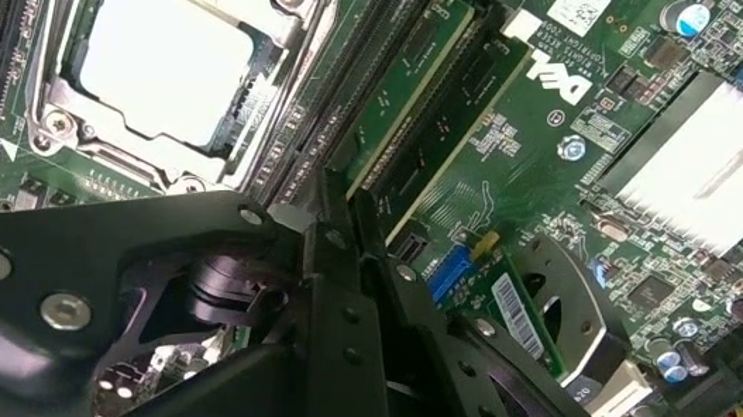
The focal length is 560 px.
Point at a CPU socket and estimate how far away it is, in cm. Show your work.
Location: (189, 27)
Edge pixels: (46, 21), (309, 71)
Size in pixels = √((309 − 46)² + (71 − 21)²) = 268 px
Real size ≈ 7.8 cm
Distance = focal length × real size / size in pixels = 560 × 7.8 / 268 = 16.3 cm
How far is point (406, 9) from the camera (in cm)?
15.5
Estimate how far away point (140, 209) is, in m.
0.102
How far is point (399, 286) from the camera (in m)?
0.124
